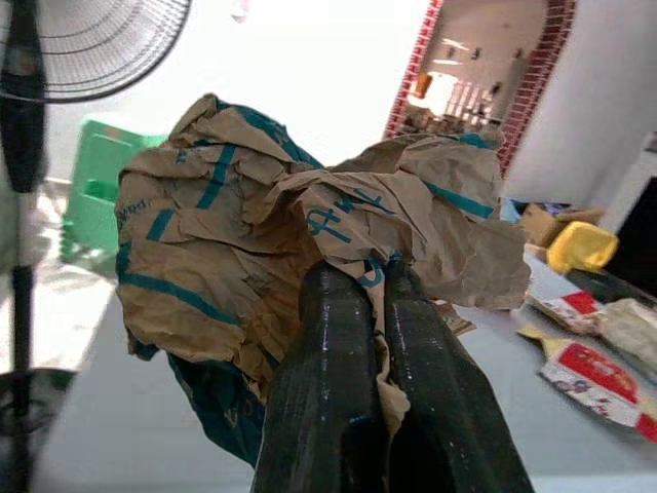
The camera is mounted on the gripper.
<question>Give me the depth of the spot at 329,245.</question>
<answer>9.3 centimetres</answer>
<question>Find how much deeper the spot at 20,302 is than the spot at 636,440 in this image.</question>
<answer>39.4 centimetres</answer>
<question>If I'm looking through this camera, how far away is the spot at 17,430?</question>
<answer>89.0 centimetres</answer>
<question>Please estimate how far the spot at 20,302 lies from the spot at 17,430.</question>
<answer>32.6 centimetres</answer>
<question>Give me the depth of the spot at 193,234.</question>
<answer>11.7 centimetres</answer>
<question>What depth does the camera see the spot at 621,370 at?</question>
<answer>46.0 centimetres</answer>
